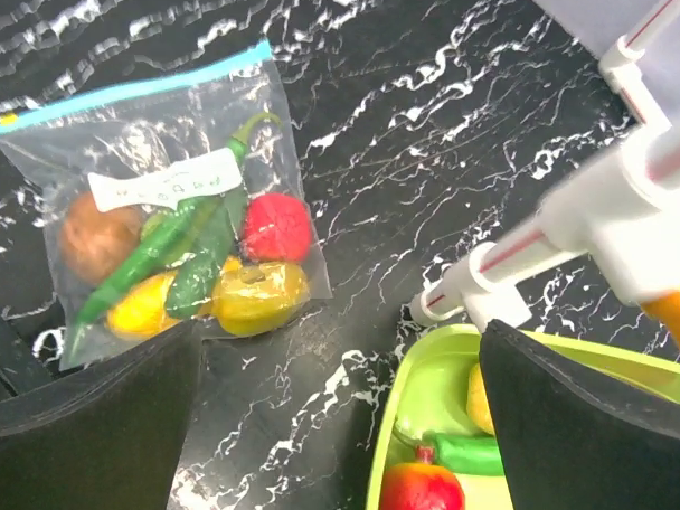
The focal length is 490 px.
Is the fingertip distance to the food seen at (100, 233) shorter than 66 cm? Yes
